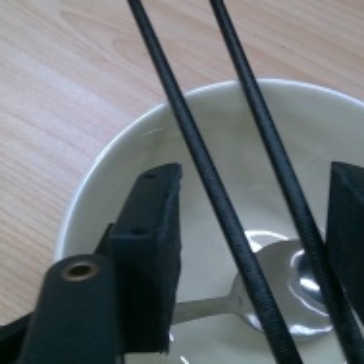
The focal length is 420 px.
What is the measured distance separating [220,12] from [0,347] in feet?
0.74

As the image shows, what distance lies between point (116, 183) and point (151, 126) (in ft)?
0.07

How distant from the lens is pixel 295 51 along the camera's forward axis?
239 mm

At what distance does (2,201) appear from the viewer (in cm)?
19.1

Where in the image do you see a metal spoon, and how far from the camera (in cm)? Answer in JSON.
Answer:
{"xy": [288, 280], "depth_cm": 13.2}

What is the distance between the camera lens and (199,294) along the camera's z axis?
0.17m

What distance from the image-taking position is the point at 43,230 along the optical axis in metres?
0.18

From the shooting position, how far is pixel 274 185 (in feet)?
0.52

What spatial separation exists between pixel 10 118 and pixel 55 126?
0.02 metres

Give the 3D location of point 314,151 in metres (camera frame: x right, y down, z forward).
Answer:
(0.048, -0.011, 0.148)

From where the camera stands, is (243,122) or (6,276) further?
(6,276)

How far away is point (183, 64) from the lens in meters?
0.23

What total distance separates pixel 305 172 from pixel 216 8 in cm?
14.3

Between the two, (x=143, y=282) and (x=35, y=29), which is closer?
(x=143, y=282)

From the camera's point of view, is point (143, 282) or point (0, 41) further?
point (0, 41)

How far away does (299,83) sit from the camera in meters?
0.14

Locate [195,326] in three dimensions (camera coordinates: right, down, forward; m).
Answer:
(0.005, 0.051, 0.151)

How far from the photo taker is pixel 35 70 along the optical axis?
0.23 meters

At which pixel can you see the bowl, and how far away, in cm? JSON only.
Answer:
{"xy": [359, 127], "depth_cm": 13.6}
